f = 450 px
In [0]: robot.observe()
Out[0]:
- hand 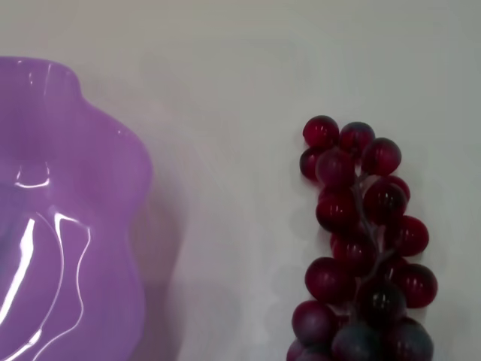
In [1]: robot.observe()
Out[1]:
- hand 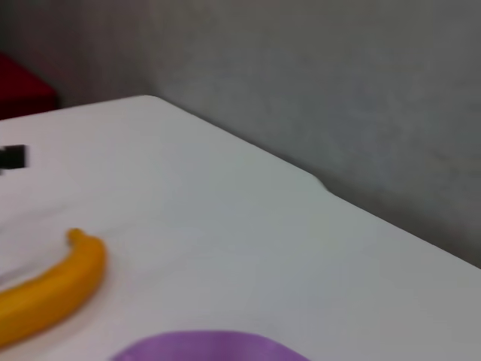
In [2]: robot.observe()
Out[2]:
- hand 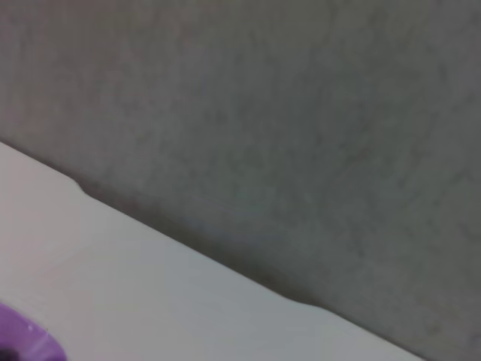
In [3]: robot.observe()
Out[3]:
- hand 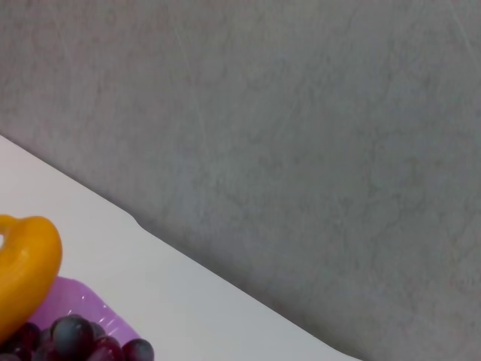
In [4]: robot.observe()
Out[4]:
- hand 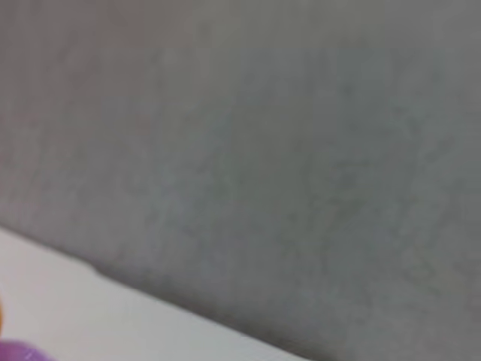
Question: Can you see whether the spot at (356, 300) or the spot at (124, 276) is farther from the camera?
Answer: The spot at (124, 276) is further away.

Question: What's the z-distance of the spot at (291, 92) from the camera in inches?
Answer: That's 23.8 inches.

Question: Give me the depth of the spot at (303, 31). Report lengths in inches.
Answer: It's about 23.6 inches away.

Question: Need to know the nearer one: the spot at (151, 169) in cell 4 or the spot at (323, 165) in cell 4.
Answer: Should be the spot at (323, 165) in cell 4.

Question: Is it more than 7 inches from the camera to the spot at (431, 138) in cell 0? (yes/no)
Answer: yes

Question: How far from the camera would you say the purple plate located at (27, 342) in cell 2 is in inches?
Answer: 11.2 inches or so.

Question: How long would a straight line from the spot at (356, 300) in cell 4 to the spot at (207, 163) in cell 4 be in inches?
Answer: Around 10.7 inches.

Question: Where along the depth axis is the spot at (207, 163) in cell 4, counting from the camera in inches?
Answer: About 25.7 inches from the camera.

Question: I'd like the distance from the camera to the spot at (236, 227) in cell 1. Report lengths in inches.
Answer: About 21.6 inches from the camera.

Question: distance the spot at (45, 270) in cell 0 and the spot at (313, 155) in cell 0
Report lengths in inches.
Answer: 6.3 inches or so.

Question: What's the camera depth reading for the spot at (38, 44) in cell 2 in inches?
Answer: It's about 26.8 inches away.

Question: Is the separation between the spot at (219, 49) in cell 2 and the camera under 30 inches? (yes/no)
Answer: yes

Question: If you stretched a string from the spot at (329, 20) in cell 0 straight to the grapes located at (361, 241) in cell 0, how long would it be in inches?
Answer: ~6.2 inches

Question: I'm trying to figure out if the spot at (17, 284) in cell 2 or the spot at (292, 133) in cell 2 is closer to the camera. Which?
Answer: It looks like the spot at (17, 284) in cell 2 is nearer.

